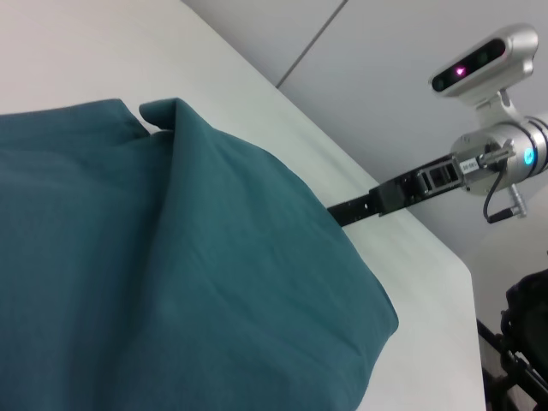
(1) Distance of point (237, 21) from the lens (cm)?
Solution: It's 79.5 cm away.
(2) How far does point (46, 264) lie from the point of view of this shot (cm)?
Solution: It's 24.1 cm away.
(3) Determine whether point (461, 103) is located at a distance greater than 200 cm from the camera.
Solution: no
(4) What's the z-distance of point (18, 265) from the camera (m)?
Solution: It's roughly 0.231 m from the lens.
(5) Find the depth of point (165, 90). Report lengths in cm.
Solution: About 49.3 cm.
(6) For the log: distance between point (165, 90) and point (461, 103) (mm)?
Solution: The distance is about 437 mm.
